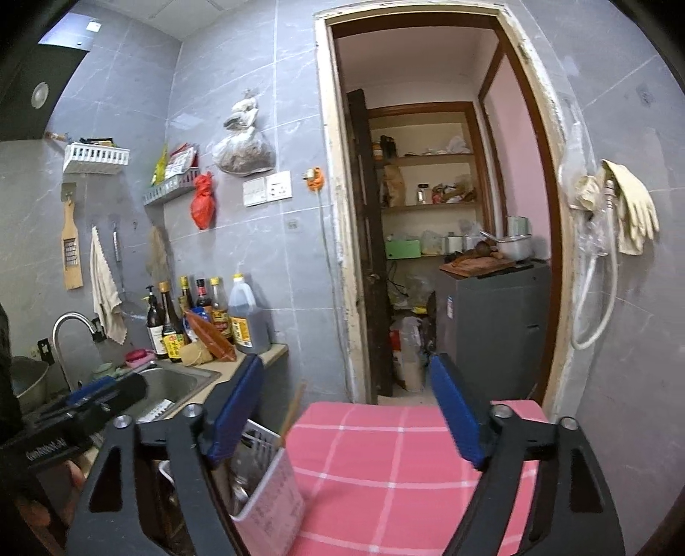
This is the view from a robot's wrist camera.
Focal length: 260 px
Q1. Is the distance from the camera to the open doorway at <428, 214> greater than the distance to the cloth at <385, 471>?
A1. yes

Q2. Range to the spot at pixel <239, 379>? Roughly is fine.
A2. 97 millimetres

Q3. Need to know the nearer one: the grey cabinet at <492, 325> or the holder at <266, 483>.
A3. the holder

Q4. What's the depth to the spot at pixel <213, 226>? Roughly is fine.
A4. 831 millimetres

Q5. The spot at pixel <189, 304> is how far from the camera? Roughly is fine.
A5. 828 millimetres

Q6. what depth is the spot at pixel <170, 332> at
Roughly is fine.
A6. 705 millimetres

